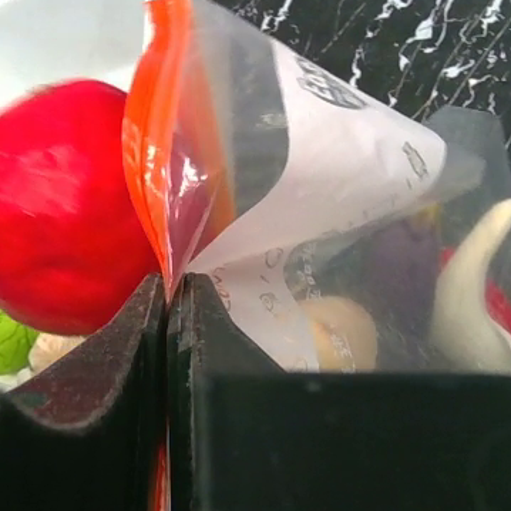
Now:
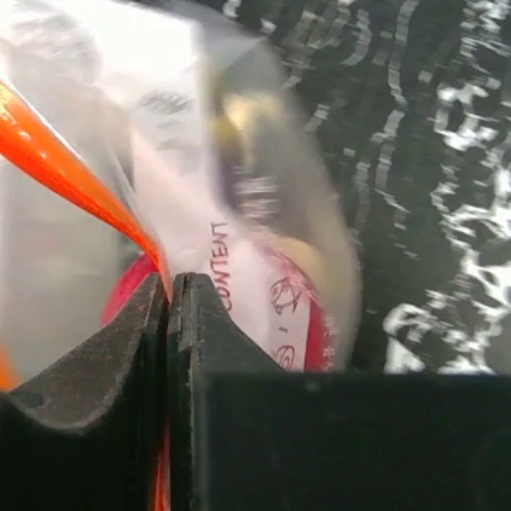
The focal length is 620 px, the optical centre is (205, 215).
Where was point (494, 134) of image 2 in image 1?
out of view
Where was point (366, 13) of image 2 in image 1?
[494, 96]
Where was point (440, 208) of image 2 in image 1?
out of view
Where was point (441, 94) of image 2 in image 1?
out of view
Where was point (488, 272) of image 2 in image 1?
out of view
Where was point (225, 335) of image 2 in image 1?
on the gripper
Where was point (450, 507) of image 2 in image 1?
on the gripper
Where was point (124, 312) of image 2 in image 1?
on the gripper
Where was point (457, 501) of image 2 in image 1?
on the gripper
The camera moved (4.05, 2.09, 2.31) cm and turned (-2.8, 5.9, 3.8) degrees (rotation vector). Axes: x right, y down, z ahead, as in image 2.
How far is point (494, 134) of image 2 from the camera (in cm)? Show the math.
Match in image 1: out of view, so can't triangulate
Depth ≈ 33.7 cm
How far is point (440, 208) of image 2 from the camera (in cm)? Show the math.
Match in image 1: out of view, so can't triangulate
Depth ≈ 34.0 cm
